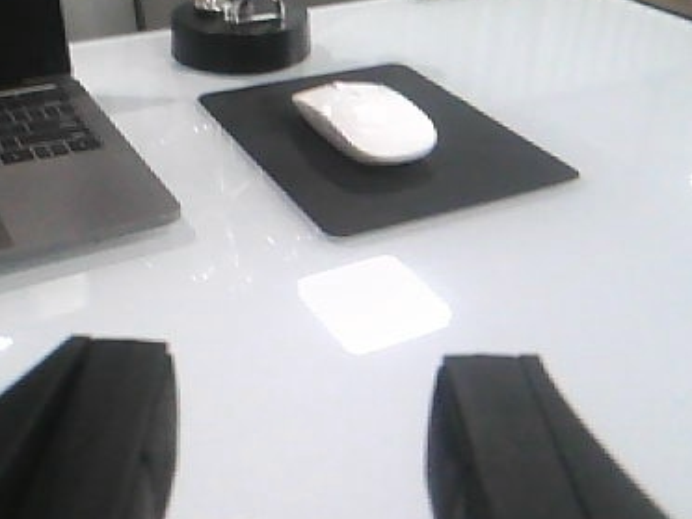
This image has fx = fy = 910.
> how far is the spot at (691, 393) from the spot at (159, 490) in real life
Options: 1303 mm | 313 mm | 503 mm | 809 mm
313 mm
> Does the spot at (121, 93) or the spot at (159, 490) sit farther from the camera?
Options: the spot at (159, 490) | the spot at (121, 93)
the spot at (121, 93)
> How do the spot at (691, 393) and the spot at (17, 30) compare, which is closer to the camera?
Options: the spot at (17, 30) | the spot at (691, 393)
the spot at (691, 393)
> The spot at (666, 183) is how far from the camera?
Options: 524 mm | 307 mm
524 mm
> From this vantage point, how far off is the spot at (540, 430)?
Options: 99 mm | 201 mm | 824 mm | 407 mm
99 mm
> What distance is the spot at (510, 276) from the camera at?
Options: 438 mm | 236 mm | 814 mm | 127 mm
438 mm
